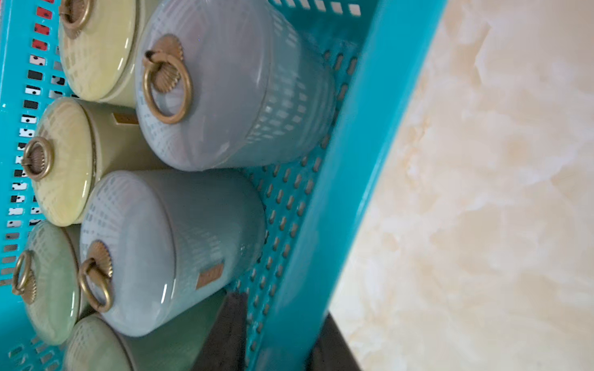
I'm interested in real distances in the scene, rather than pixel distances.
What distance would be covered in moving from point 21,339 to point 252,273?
0.221m

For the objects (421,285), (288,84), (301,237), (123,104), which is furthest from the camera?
(421,285)

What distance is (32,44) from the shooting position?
16.6cm

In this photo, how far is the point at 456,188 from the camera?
0.502 ft

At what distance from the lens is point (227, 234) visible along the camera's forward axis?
13.4cm

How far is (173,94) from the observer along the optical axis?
0.320 feet

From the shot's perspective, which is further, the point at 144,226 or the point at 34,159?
the point at 34,159

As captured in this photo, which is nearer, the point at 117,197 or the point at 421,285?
the point at 117,197

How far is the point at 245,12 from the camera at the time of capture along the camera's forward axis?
87 mm

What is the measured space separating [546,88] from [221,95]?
0.486 feet

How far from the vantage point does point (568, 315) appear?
141 mm

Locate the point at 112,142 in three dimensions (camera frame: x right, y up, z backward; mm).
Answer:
(-98, 21, -132)

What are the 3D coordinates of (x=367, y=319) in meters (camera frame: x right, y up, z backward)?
(0.041, -0.074, -0.177)

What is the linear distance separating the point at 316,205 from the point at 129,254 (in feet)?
0.303

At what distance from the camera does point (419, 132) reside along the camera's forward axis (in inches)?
6.19

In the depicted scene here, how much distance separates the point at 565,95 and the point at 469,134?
1.50 inches

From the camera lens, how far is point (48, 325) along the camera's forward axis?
15.8cm

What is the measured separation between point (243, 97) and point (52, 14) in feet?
0.627

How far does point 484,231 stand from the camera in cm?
15.0

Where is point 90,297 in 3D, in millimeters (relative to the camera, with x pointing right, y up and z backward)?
(-94, -47, -118)

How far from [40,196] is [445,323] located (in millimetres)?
242

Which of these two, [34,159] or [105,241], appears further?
[34,159]

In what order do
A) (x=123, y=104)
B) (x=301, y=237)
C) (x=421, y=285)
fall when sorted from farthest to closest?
(x=421, y=285) > (x=123, y=104) > (x=301, y=237)
